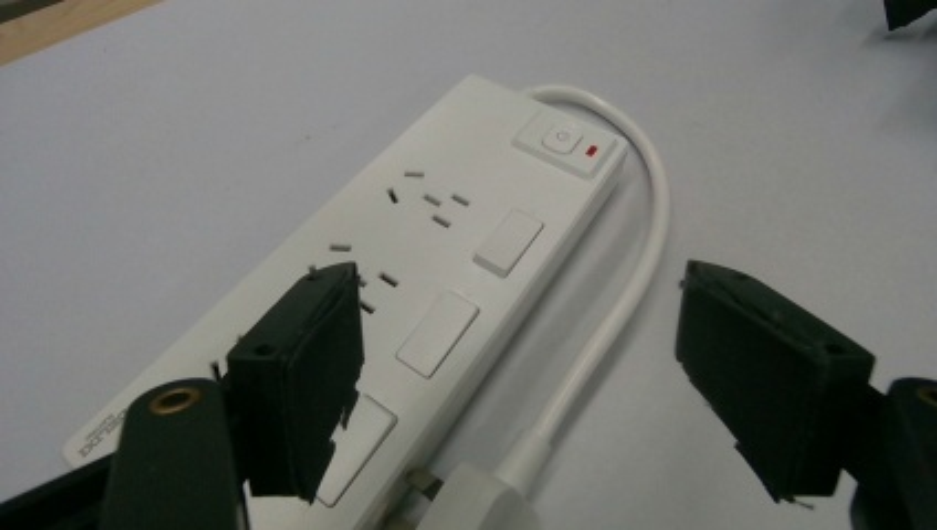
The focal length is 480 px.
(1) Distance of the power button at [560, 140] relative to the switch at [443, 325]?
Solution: roughly 0.10 m
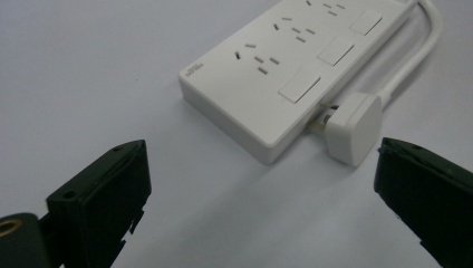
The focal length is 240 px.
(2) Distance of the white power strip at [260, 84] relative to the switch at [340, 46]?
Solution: roughly 0.07 m
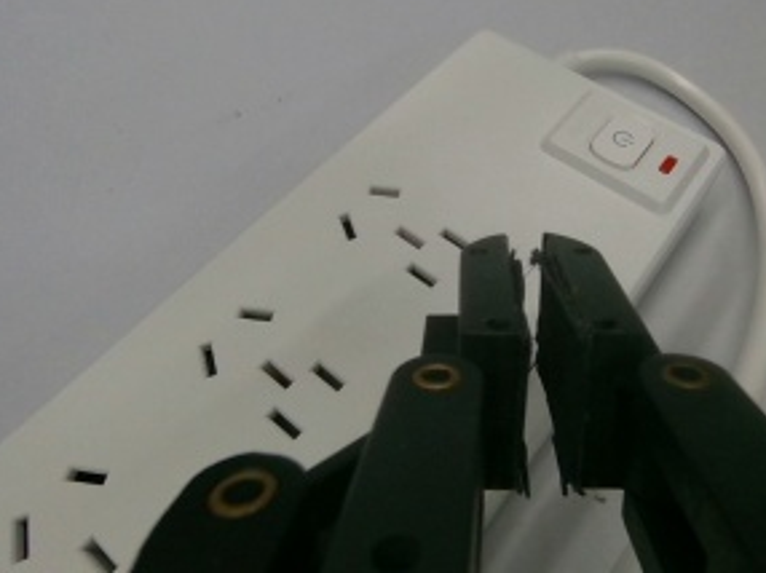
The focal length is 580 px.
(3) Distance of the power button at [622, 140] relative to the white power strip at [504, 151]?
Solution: roughly 0.03 m
